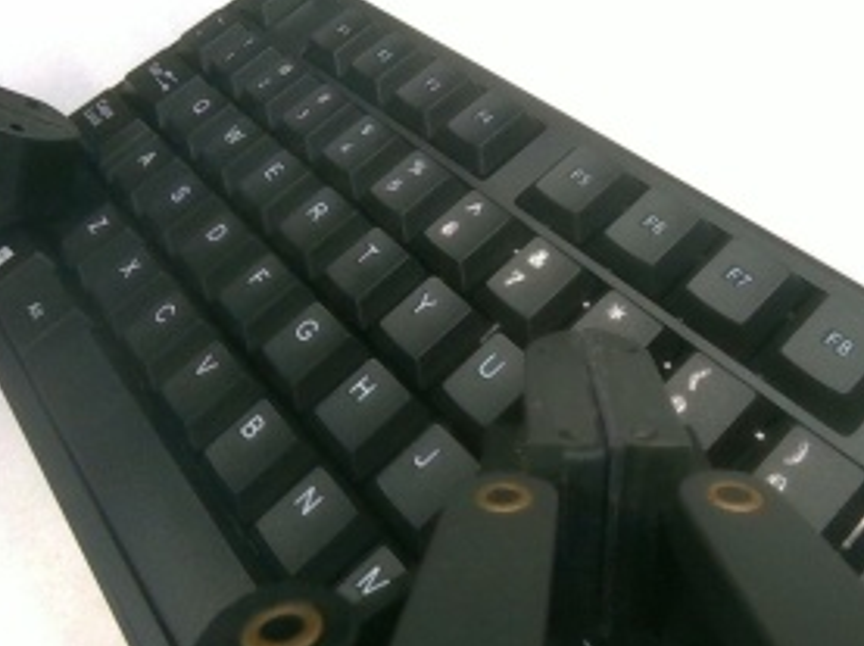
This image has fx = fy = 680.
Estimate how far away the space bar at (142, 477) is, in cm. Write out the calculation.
Real size ≈ 1.5 cm
Opposite edges: (98, 501), (172, 461)
Apparent size = √((172 − 98)² + (501 − 461)²) = 84 px
Distance = focal length × real size ÷ apparent size = 680 × 1.5 ÷ 84 = 12.1 cm
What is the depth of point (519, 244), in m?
0.133
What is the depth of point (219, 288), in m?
0.140
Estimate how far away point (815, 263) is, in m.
0.117
